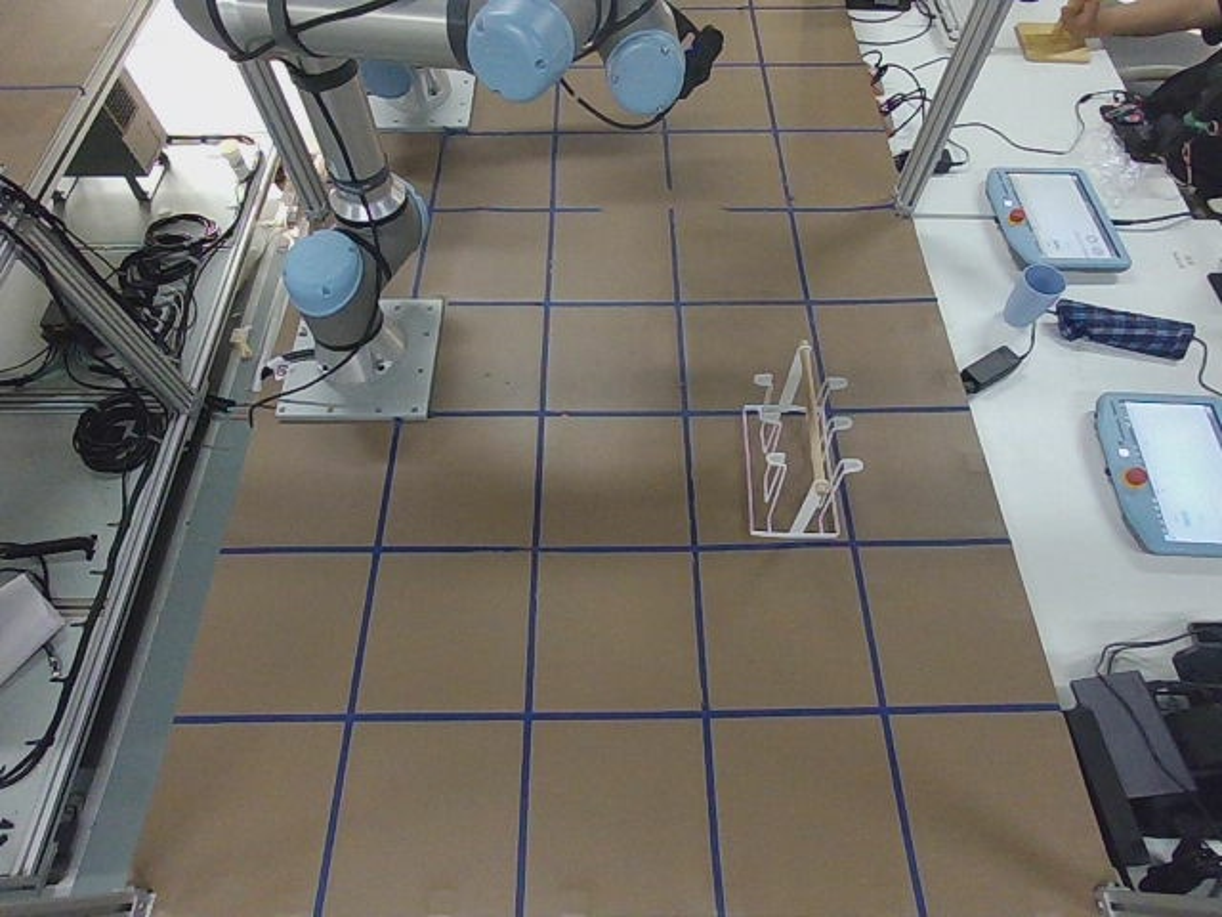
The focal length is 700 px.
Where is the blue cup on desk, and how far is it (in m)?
(1039, 285), 1.308 m
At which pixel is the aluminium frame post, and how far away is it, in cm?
(944, 117), 121.8 cm
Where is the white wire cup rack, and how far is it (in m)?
(795, 472), 1.118 m
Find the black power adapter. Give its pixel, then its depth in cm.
(999, 362), 129.9 cm
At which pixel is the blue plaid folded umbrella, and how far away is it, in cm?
(1171, 339), 130.4 cm
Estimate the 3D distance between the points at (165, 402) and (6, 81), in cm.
79.1
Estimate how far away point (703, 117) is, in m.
1.565
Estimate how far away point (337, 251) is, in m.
1.036
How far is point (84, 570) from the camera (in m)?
1.738
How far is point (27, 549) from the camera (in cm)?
175.6
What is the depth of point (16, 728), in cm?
155.9
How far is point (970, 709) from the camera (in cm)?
94.5
